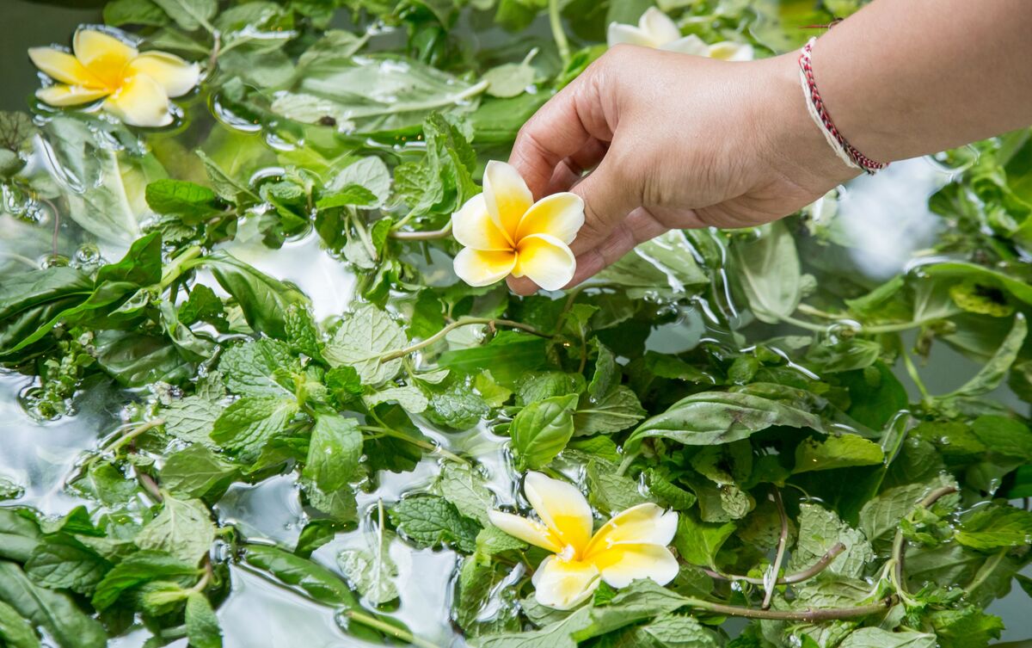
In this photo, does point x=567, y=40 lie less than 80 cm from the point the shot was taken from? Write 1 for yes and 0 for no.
1
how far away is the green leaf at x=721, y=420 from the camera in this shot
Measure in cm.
46.0 cm.
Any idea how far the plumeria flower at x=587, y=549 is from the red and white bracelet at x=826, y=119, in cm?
18.8 cm.
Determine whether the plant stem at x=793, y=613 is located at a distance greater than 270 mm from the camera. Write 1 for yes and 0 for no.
1
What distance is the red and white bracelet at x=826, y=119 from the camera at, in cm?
43.3 cm.
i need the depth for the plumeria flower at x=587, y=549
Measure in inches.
17.6 in.
